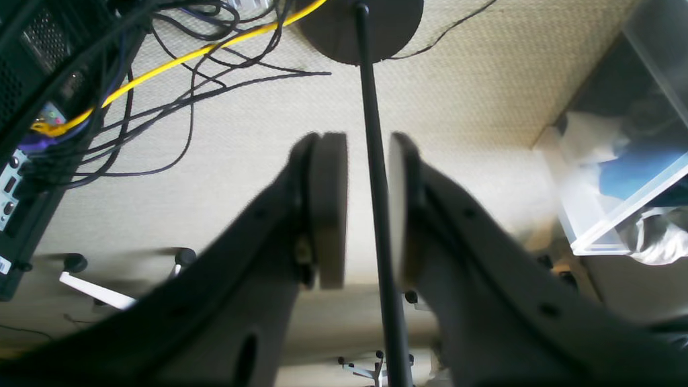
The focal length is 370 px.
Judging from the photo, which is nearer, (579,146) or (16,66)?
(16,66)

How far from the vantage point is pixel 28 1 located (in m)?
0.384

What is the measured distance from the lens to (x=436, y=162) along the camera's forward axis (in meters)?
0.991

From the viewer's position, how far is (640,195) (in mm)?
653

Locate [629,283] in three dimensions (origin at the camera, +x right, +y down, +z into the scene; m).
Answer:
(0.861, 0.272, 1.060)

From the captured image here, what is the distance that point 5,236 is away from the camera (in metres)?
0.384

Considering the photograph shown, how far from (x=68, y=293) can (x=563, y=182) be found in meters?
2.028

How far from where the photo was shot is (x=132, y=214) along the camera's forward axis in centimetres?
118.4

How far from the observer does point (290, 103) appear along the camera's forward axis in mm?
803

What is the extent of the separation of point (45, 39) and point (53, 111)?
0.255 feet

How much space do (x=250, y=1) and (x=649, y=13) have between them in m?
0.679

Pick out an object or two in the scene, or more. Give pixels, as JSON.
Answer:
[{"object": "thin black stand pole", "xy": [372, 104]}]

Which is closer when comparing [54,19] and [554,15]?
[54,19]

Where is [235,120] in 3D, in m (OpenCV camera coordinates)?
(-0.245, -0.167, 0.848)

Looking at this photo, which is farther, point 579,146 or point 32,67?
point 579,146

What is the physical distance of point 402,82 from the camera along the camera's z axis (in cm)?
76.1

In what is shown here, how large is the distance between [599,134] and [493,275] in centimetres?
86.1

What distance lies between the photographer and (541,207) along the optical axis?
48.33 inches
